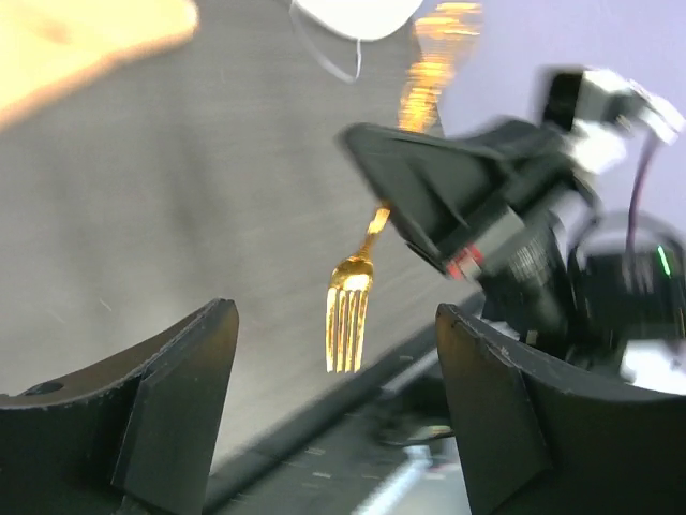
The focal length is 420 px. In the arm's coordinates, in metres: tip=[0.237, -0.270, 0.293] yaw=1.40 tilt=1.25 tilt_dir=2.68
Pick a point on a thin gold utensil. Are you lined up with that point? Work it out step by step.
Thin gold utensil: at (354, 279)
Going straight down, the gripper lands at: (124, 347)
Error right in the image ≈ 0.064 m
Error up in the image ≈ 0.031 m
Image right, in the arm's axes = (cos(yaw), sin(yaw)) = (cos(1.40), sin(1.40)) = (0.170, 0.985)
Image up, in the arm's axes = (-sin(yaw), cos(yaw)) = (-0.985, 0.170)
Move = error right · image right + error up · image up = 0.064 · (0.170, 0.985) + 0.031 · (-0.985, 0.170) = (-0.020, 0.068) m
Goal = tip + move = (0.237, -0.270) + (-0.020, 0.068) = (0.217, -0.202) m
Length of the move = √((-0.020)² + 0.068²) = 0.071 m
Lined up (within 0.02 m)? 0.071 ≥ 0.02, so no
